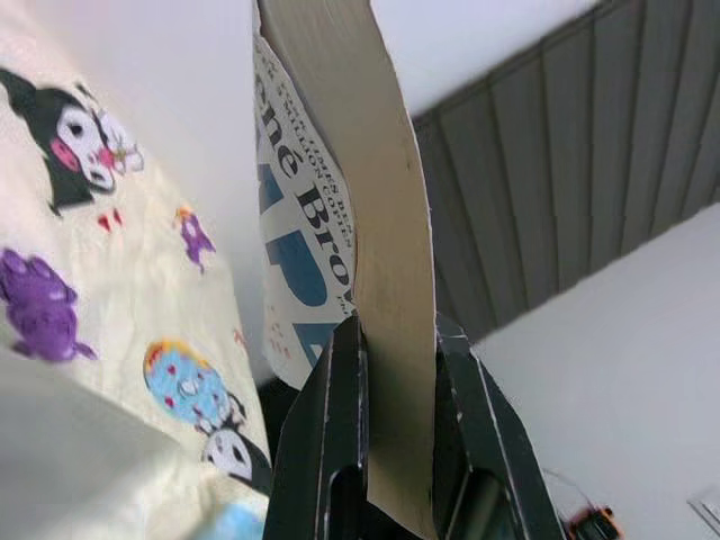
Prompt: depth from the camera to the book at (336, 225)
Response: about 12.5 cm

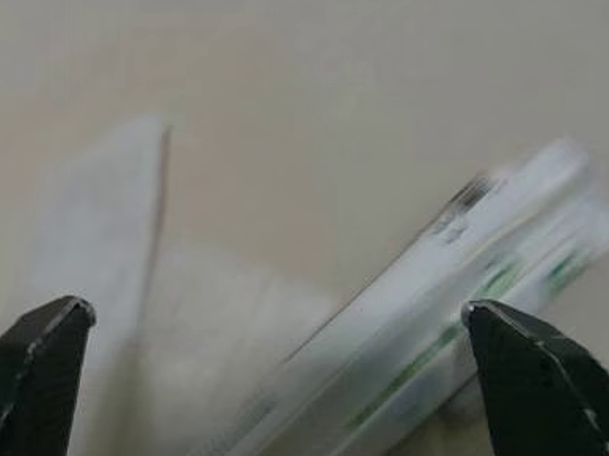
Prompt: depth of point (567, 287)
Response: about 12.3 cm

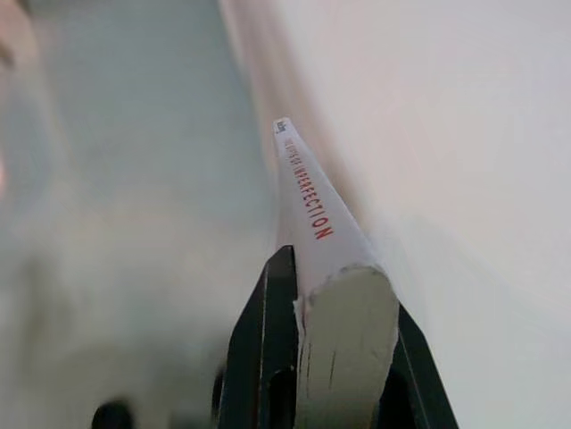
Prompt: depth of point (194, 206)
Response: about 86.3 cm

